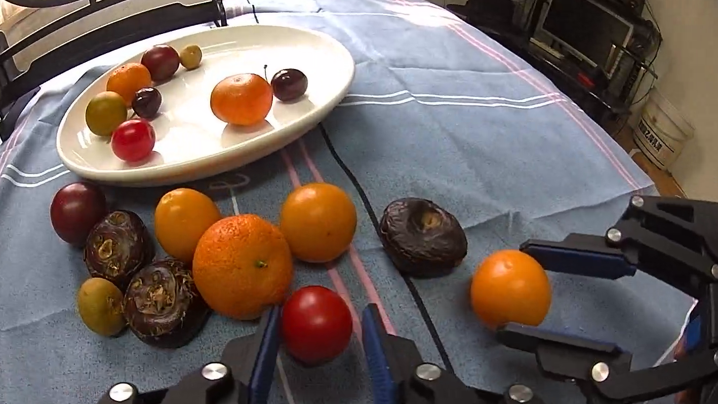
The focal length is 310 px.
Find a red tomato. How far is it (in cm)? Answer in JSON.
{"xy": [317, 323], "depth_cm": 11.1}
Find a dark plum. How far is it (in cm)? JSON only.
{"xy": [289, 84], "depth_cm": 21.3}
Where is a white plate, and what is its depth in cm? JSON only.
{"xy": [196, 146], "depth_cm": 19.6}
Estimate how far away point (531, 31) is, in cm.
97.8
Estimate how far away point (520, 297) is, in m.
0.106
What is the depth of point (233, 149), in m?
0.148
